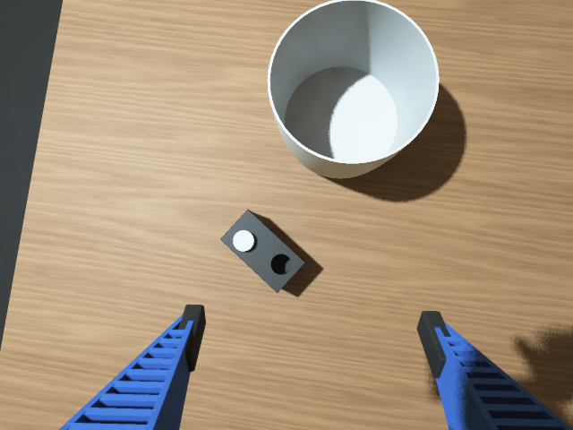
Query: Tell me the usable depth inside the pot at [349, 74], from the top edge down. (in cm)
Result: 10.9
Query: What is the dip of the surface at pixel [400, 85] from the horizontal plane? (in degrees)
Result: 85
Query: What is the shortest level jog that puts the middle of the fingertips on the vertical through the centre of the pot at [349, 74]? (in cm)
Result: 16.2
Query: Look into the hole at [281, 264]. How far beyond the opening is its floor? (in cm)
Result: 2.6
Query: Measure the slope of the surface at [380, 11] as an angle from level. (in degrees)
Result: 90
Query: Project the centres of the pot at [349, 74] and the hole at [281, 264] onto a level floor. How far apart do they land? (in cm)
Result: 16.7
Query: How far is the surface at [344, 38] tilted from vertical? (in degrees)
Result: 3
